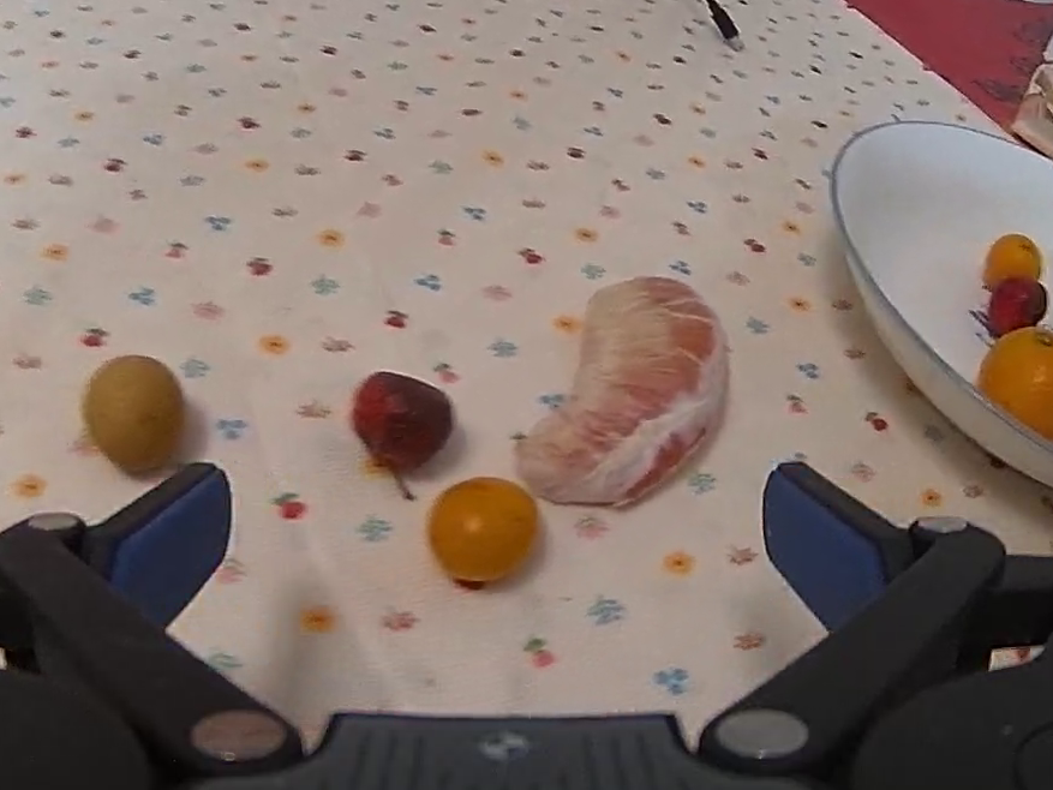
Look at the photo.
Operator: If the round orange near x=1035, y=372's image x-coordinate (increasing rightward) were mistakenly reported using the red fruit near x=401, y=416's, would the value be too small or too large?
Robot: too small
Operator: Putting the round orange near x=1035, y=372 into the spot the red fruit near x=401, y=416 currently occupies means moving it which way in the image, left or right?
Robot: left
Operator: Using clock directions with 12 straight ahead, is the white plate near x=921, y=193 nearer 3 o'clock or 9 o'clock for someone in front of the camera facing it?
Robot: 9 o'clock
